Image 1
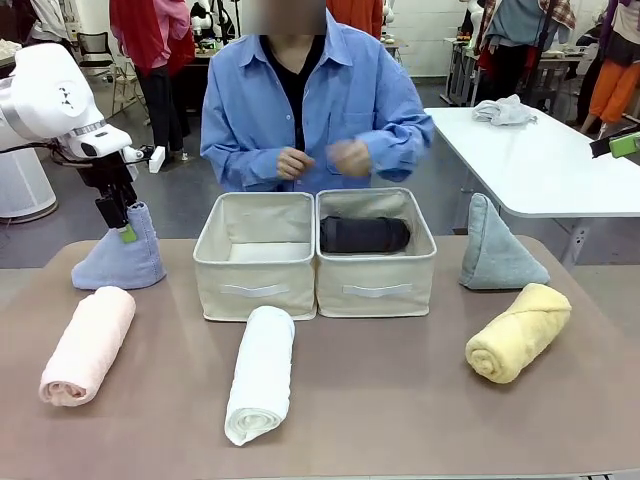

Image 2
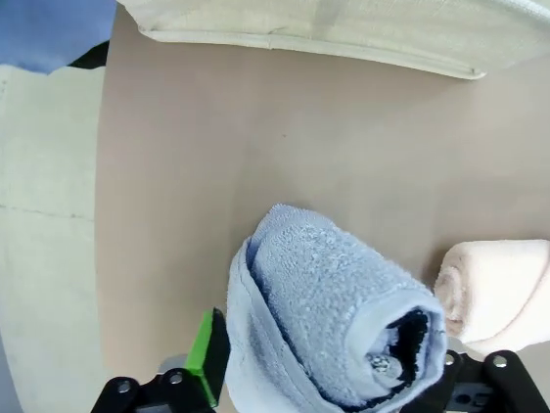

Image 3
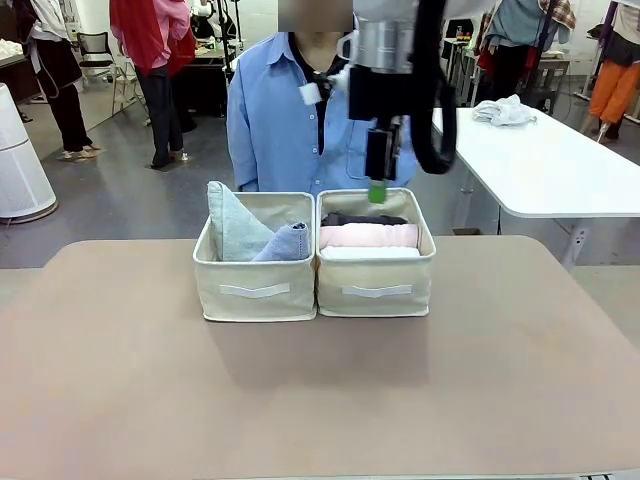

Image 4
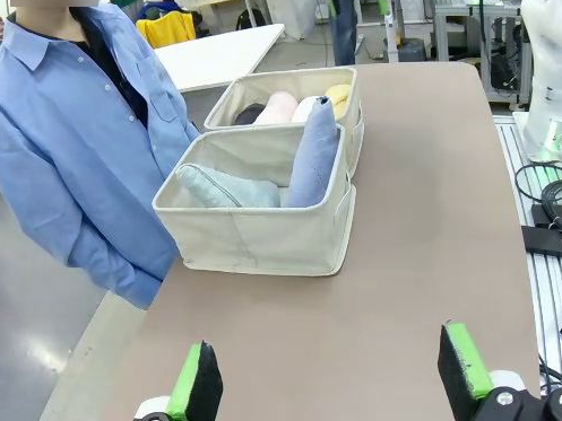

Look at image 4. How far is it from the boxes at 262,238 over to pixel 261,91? Around 46 cm
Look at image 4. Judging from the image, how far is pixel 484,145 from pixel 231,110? Around 55 cm
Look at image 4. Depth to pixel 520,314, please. Around 49 cm
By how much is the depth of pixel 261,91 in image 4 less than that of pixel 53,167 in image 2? 22 cm
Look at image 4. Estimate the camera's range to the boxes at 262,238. Around 59 cm
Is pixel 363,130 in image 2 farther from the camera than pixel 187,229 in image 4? No
